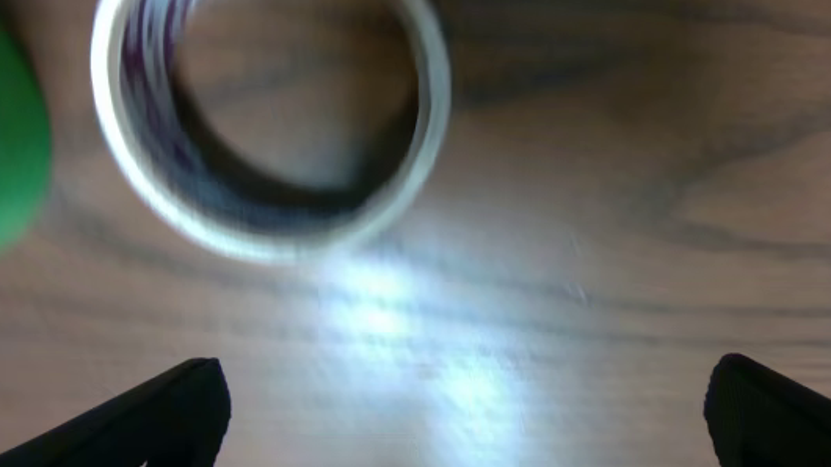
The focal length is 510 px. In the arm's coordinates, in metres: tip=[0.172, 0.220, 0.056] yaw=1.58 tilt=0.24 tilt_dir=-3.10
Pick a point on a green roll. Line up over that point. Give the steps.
Green roll: at (7, 110)
Spot straight below the gripper: (466, 278)
Offset right in the picture ≈ -0.127 m
Offset up in the picture ≈ 0.051 m
Picture right, in the arm's axes = (cos(yaw), sin(yaw)) = (cos(1.58), sin(1.58)) = (-0.009, 1.000)
Picture up, in the arm's axes = (-sin(yaw), cos(yaw)) = (-1.000, -0.009)
Move = offset right * picture right + offset up * picture up = -0.127 * (-0.009, 1.000) + 0.051 * (-1.000, -0.009) = (-0.050, -0.127) m
Target = tip + move = (0.172, 0.220) + (-0.050, -0.127) = (0.122, 0.093) m
Distance to move = sqrt((-0.050)^2 + (-0.127)^2) = 0.136 m
Lined up before the move (within 0.02 m)? 0.136 >= 0.02, so no
